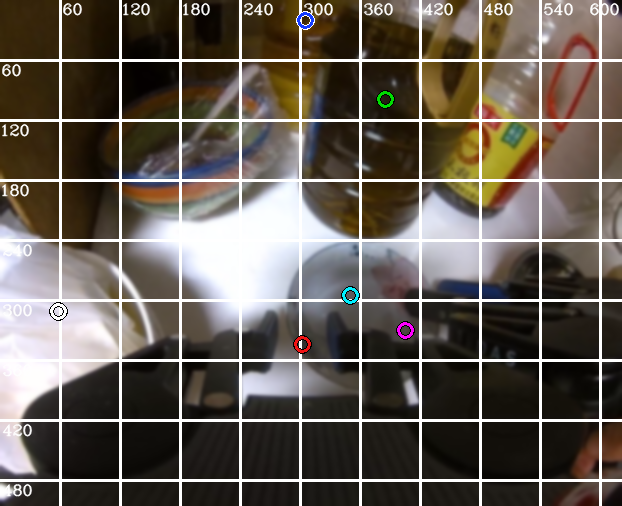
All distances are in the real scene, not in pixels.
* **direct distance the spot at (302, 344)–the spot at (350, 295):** 4.6 cm
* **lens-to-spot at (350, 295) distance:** 18.9 cm
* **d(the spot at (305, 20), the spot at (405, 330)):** 26.6 cm
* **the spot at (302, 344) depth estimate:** 16.9 cm
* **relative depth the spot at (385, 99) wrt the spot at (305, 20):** -6.3 cm
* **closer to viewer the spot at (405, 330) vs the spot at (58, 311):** The spot at (58, 311)
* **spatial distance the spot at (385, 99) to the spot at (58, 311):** 18.3 cm
